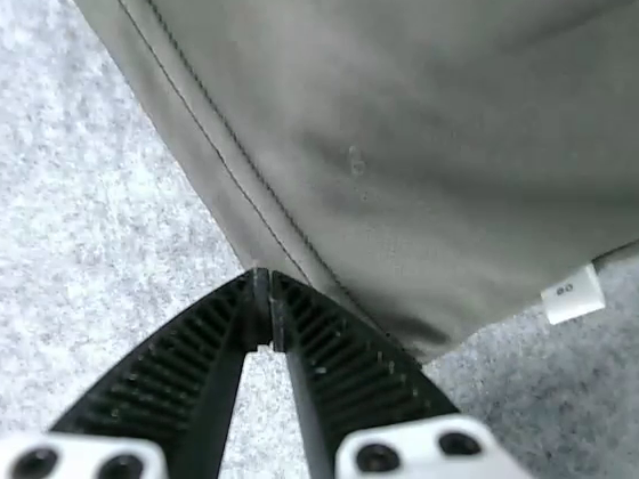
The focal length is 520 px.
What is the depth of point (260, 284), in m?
0.12
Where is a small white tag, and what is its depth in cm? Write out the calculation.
Location: (575, 297)
Opposite edges: (545, 303), (599, 285)
Span in pixels = sqrt((599 - 545)^2 + (303 - 285)^2) = 57 px
Real span: about 1.6 cm
Distance from the camera = focal length * real span / span in pixels = 520 * 1.6 / 57 = 14.6 cm
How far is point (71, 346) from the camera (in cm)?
18.0
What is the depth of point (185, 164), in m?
0.16
